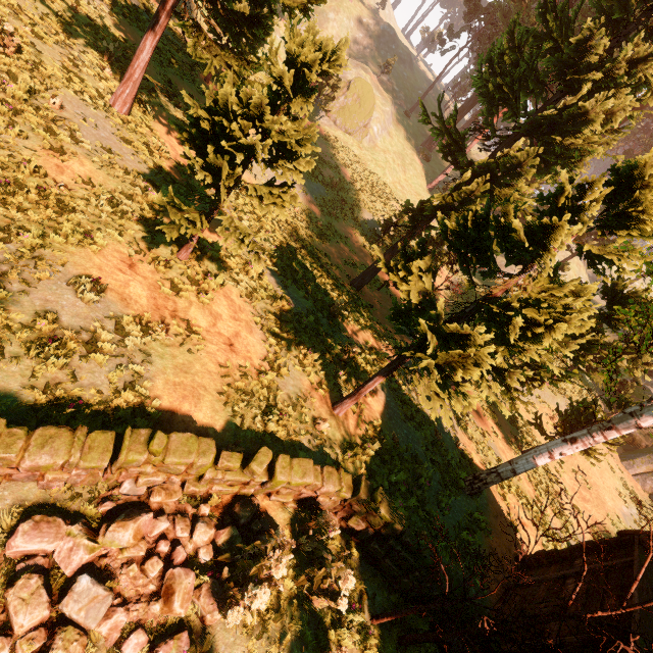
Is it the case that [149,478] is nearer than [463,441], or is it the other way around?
[149,478]

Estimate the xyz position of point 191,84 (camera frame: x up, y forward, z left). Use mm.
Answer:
(13278, 17891, 7408)

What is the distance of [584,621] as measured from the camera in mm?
4535

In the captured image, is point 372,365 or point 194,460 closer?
point 194,460

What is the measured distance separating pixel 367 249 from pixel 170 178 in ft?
56.6

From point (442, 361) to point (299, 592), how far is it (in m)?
4.90

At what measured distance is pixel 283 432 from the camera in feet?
25.1

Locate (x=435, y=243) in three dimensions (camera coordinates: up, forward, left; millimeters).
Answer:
(6972, 27375, -9111)

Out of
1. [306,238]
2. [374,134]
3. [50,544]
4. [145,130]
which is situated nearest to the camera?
[50,544]

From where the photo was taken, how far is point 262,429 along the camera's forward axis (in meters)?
7.28

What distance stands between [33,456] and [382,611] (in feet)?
22.7

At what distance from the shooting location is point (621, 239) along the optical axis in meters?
6.31

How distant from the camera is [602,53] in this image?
11039mm

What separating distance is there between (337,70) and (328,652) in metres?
9.87

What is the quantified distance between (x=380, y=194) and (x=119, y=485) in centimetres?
3355

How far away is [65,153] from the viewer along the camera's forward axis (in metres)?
8.50

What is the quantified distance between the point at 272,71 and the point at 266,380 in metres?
6.53

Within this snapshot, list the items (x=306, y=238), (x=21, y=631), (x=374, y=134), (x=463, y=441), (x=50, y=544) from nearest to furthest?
(x=21, y=631) < (x=50, y=544) < (x=463, y=441) < (x=306, y=238) < (x=374, y=134)

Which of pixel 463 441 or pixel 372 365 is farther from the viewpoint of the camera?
pixel 463 441

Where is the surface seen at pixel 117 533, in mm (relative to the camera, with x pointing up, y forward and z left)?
(-2682, 4238, 2709)

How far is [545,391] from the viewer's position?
25.4 m

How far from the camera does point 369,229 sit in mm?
28562

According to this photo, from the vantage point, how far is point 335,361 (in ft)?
37.1
